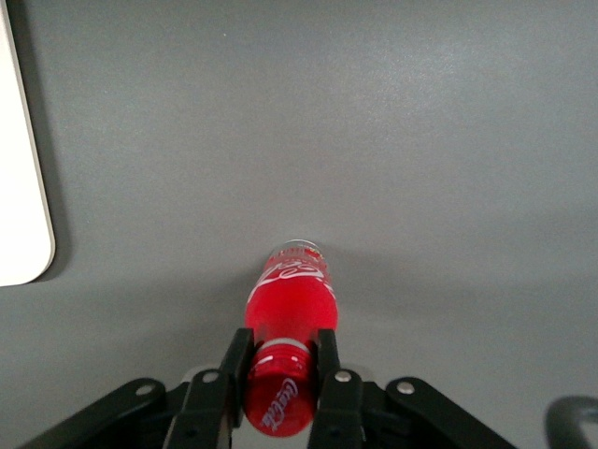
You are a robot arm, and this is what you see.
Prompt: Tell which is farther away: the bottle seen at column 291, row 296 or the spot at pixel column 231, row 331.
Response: spot at pixel column 231, row 331

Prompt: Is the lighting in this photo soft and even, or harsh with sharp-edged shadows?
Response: Soft, with faint shadows

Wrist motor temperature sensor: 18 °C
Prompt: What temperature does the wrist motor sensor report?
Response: 18 °C

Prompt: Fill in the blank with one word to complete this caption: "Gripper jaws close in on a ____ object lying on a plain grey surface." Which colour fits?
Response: Red

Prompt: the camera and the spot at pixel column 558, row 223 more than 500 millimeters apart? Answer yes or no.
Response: No

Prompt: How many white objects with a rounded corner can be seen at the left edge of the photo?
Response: There is one white object at the left edge.

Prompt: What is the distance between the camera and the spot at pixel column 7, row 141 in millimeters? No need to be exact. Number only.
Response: 271

